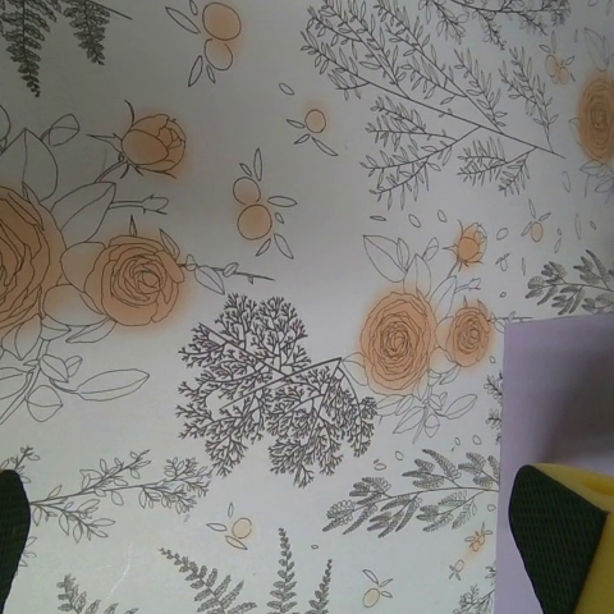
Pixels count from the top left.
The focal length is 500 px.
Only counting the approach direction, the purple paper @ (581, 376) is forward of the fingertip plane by 15 centimetres.
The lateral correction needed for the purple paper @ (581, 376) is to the right.
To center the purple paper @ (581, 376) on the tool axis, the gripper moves 17 centimetres to the right and 7 centimetres down.
